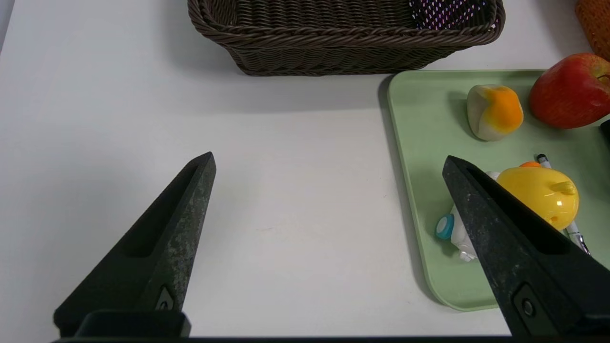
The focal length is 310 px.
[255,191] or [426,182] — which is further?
[426,182]

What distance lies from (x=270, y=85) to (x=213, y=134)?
0.089 metres

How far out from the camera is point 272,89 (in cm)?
35.6

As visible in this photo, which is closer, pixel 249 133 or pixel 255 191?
pixel 255 191

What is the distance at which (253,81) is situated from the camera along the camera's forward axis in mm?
357

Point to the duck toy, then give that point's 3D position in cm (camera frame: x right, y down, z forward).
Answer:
[543,190], at (16.9, 1.2, 21.4)

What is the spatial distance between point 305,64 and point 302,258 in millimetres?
204

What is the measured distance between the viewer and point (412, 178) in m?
0.332

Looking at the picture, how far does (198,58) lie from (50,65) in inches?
6.36

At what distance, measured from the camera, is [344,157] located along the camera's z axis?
33.5 centimetres

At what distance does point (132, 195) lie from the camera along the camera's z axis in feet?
0.982

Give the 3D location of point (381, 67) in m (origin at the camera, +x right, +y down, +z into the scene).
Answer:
(0.090, -0.124, 0.360)

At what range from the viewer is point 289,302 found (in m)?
0.280

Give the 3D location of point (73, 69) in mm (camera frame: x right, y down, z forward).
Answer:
(-259, -116, 340)

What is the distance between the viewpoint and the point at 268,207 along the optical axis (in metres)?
0.309

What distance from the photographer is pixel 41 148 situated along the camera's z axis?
0.306m

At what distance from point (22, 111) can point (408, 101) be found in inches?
16.64

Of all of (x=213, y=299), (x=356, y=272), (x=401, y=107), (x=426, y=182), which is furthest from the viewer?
(x=401, y=107)
